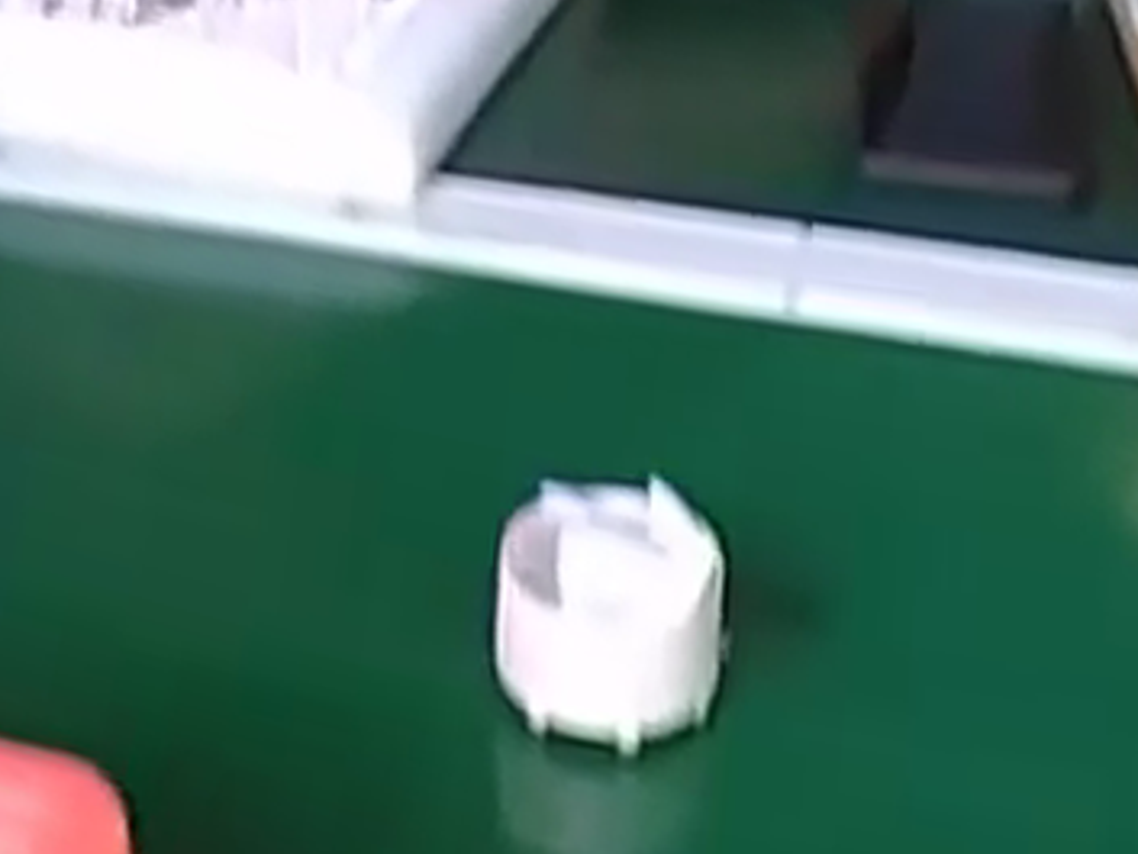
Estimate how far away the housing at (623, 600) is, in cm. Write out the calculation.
Opposite edges: (619, 483), (619, 753)
Actual size ≈ 6.4 cm
Apparent size = 753 - 483 = 270 px
Focal length ≈ 2280 px
Depth = focal length * actual size / apparent size = 2280 * 6.4 / 270 = 54.0 cm
